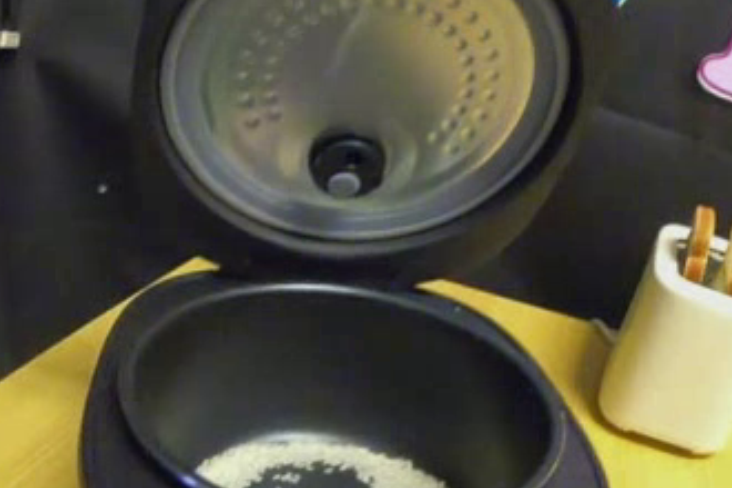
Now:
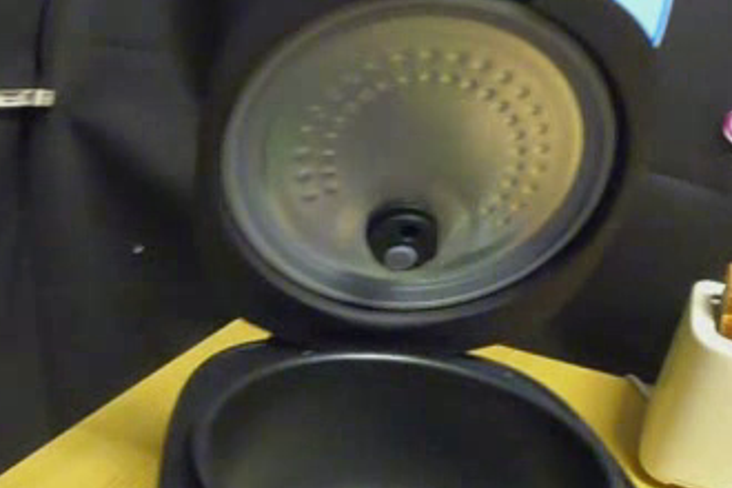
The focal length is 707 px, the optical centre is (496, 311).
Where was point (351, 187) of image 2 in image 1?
[294, 113]
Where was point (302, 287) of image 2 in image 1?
[243, 215]
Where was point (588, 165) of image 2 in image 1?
[540, 95]
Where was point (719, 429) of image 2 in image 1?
[681, 375]
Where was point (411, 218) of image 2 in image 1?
[356, 145]
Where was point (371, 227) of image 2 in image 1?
[314, 153]
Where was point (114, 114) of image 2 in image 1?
[79, 54]
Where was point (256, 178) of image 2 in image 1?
[197, 103]
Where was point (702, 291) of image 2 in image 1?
[667, 235]
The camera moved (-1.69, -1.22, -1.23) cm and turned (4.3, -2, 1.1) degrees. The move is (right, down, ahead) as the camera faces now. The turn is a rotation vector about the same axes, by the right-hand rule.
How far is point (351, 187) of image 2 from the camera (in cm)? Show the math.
In image 1: (294, 113)
Lens distortion: too large to triangulate
Estimated depth ~ 37.1 cm
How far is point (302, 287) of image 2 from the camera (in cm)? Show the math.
In image 1: (243, 215)
Lens distortion: too large to triangulate
Estimated depth ~ 39.5 cm
